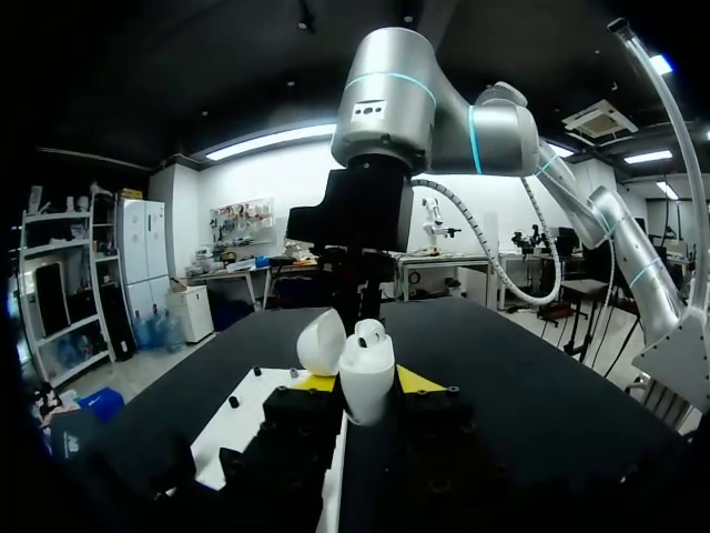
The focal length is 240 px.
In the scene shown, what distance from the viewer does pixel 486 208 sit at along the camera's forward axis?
9.864ft

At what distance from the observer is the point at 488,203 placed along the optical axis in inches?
118.12

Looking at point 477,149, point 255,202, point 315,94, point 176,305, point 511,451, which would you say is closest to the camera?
point 511,451

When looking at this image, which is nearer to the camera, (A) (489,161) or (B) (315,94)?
(A) (489,161)

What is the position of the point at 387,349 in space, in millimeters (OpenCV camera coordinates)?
(8, 35, 114)

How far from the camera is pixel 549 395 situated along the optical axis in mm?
201

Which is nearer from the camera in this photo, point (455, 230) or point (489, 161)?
point (489, 161)

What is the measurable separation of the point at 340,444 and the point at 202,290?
2.870 m

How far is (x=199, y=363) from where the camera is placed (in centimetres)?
33.0

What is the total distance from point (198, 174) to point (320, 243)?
432.8 cm

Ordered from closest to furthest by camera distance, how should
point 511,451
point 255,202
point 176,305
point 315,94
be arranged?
point 511,451 < point 176,305 < point 315,94 < point 255,202

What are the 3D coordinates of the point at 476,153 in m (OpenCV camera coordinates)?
(0.117, -0.140, 0.214)

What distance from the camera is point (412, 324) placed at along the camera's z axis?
509mm

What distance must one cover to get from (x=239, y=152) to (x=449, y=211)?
121.88 inches

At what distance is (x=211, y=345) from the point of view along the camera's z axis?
0.414 m

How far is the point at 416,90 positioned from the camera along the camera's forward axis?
0.157 meters

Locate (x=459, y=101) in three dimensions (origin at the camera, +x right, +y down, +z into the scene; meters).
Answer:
(0.101, -0.203, 0.195)

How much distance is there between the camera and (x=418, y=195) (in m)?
2.953

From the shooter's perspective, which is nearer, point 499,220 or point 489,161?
point 489,161

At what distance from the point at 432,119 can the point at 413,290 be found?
109.20 inches

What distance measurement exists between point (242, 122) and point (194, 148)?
919 mm

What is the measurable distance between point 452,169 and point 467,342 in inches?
11.76

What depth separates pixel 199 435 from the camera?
6.12 inches
